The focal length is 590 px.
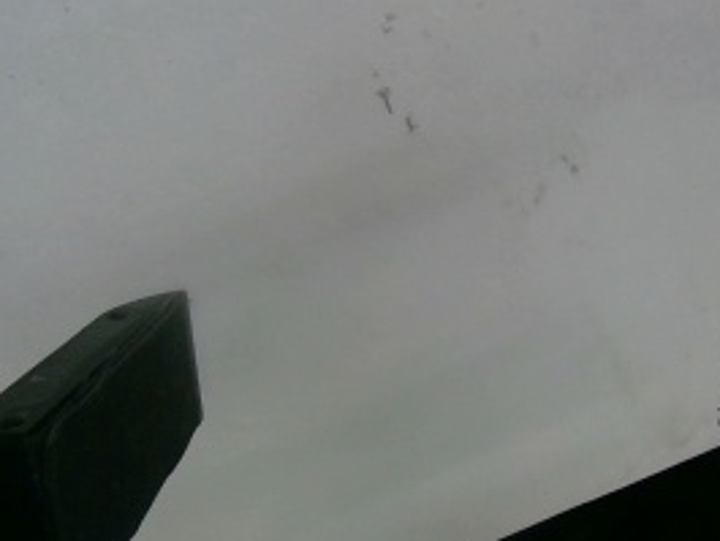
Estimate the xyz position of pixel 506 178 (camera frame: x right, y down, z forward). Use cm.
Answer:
(4.6, -2.9, 18.1)

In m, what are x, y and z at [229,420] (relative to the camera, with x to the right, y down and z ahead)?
(-0.044, 0.050, 0.202)

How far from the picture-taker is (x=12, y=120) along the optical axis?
0.173 metres

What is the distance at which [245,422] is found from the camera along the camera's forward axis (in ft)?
0.663

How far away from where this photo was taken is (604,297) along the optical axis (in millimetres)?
193

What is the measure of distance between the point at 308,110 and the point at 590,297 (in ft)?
0.359

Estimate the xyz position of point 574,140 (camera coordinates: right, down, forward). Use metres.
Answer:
(0.066, -0.040, 0.178)

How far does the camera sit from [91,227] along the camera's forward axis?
0.598ft

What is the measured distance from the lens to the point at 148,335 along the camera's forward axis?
0.084 metres

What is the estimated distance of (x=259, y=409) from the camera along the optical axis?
201 millimetres

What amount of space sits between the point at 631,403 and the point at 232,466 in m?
0.143

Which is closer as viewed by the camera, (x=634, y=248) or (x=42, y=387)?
(x=42, y=387)

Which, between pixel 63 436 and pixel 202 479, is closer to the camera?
pixel 63 436

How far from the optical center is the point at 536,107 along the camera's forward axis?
0.175 m

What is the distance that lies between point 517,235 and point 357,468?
3.89 inches

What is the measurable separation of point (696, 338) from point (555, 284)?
0.057 meters

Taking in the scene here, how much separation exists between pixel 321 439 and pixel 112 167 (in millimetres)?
110

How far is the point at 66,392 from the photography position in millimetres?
69

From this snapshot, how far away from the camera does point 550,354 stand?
19.8 cm

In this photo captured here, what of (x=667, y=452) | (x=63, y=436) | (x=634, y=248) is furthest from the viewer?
(x=667, y=452)

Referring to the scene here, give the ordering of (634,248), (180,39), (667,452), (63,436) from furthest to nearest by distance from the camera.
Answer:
1. (667,452)
2. (634,248)
3. (180,39)
4. (63,436)

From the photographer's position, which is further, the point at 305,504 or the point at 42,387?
the point at 305,504

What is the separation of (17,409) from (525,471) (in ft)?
0.604
